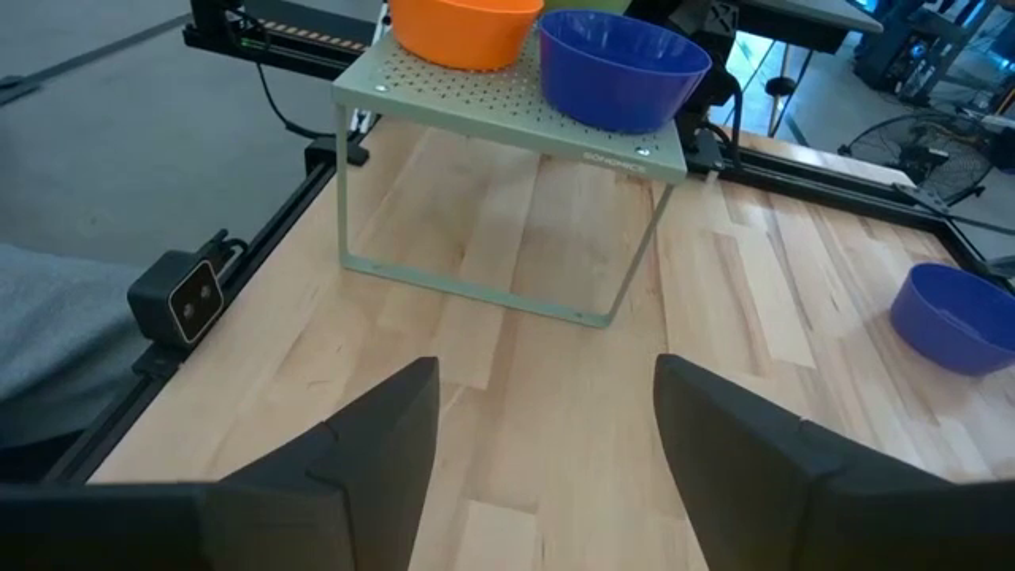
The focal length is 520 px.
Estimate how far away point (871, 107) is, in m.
3.694
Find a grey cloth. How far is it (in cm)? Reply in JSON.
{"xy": [72, 341], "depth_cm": 54.7}
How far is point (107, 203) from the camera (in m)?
1.682
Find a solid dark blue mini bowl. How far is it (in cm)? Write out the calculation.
Pixel: (619, 95)
Endpoints: (541, 54), (691, 92)
Size in pixels = sqrt((691 - 541)^2 + (92 - 54)^2) = 155 px
Real size: about 10.0 cm
Distance from the camera = focal length * real size / size in pixels = 520 * 10.0 / 155 = 33.5 cm
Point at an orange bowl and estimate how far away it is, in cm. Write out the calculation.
Pixel: (463, 34)
Endpoints: (395, 35), (525, 35)
Size in pixels = 525 - 395 = 130 px
Real size: about 9.4 cm
Distance from the camera = focal length * real size / size in pixels = 520 * 9.4 / 130 = 37.6 cm
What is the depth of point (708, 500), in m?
0.085
